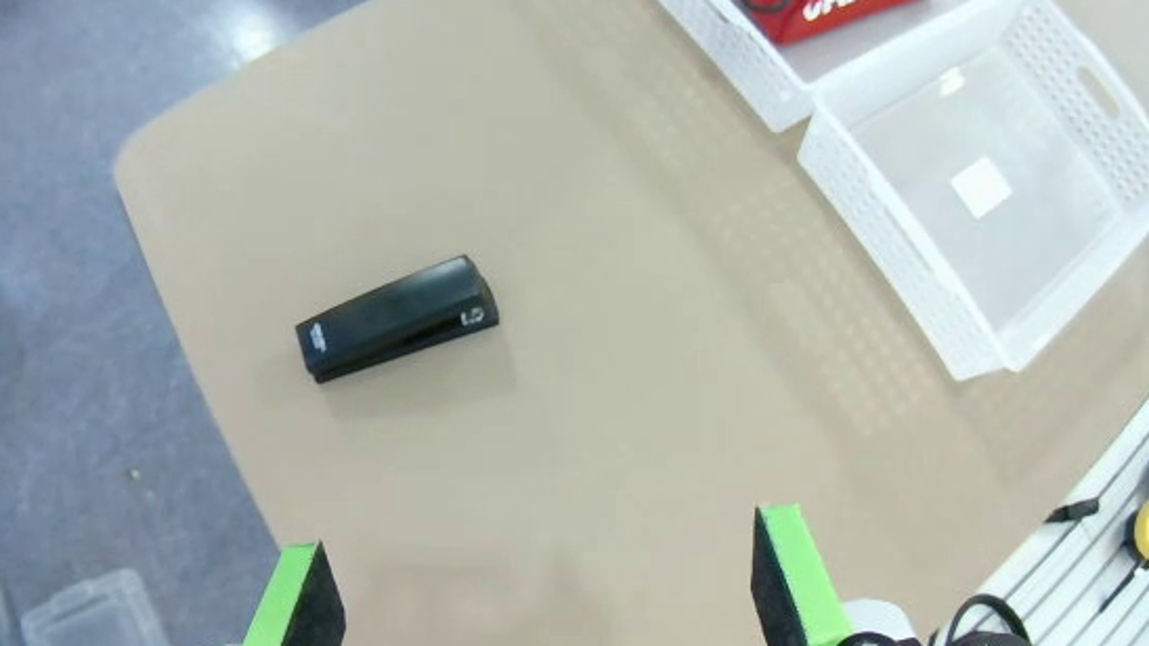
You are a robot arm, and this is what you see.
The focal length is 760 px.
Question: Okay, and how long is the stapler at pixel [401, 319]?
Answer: 115mm

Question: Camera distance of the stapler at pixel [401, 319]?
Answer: 430mm

